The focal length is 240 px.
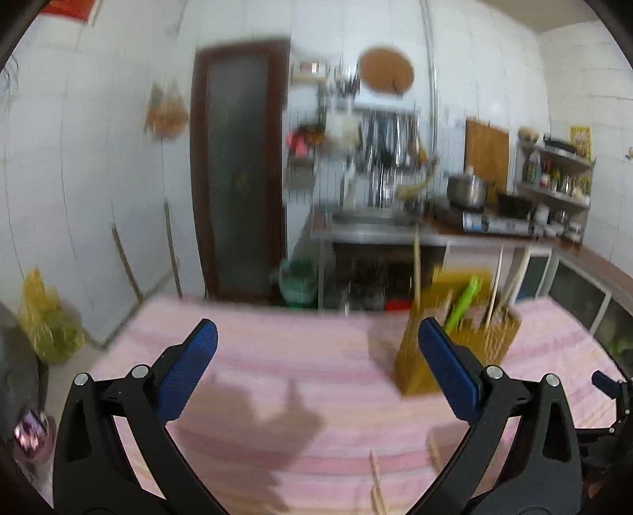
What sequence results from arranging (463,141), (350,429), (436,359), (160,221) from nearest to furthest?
1. (436,359)
2. (350,429)
3. (463,141)
4. (160,221)

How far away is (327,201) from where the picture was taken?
58.85 inches

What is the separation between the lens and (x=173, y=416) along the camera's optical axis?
5.9 centimetres

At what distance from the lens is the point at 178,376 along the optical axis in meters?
0.069

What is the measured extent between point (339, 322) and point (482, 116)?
5.851 ft

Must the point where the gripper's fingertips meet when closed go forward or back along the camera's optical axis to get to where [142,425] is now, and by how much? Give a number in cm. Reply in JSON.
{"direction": "back", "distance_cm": 9.1}

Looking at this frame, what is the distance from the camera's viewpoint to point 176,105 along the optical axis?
3.777 feet

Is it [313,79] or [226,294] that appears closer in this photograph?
[313,79]

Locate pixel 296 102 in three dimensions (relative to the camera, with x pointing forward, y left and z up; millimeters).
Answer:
(1271, 120, 904)

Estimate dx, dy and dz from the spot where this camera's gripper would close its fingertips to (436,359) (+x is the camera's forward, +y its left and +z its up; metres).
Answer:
(-0.043, -0.051, -0.010)

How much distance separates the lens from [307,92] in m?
1.245

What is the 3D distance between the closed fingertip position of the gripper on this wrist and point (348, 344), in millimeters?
294

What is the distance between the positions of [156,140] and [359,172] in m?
1.369

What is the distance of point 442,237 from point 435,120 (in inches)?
33.95

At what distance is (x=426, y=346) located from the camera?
0.100 m

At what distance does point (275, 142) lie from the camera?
1.379m

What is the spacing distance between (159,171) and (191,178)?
258 mm

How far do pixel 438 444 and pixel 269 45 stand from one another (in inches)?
73.02

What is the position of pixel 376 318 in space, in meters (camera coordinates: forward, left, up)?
(0.459, -0.116, -0.129)

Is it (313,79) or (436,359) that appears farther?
(313,79)

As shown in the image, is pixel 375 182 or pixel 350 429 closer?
pixel 350 429

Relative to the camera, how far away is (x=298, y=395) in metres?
0.293

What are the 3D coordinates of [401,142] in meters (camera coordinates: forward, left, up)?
(1.292, -0.503, 0.660)

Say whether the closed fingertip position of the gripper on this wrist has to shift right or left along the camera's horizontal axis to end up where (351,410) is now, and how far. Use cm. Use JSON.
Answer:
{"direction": "right", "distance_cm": 4.5}

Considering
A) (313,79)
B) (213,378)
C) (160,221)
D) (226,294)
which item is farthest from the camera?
(226,294)

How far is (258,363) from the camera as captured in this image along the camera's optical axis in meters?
0.342

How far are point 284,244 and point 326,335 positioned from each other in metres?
1.240
